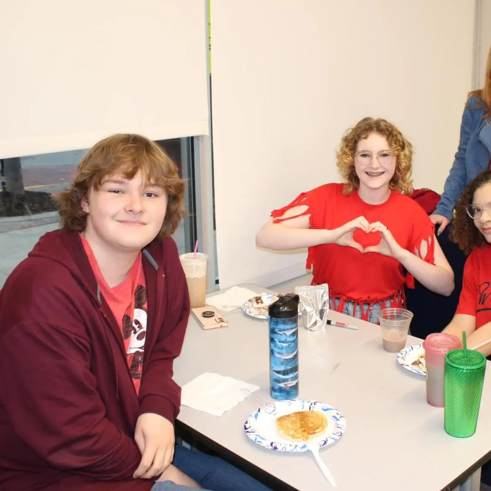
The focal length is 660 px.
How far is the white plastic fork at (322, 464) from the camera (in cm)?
131.6
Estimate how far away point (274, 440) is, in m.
1.437
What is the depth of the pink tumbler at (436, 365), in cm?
154.0
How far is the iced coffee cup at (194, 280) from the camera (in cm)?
219.1
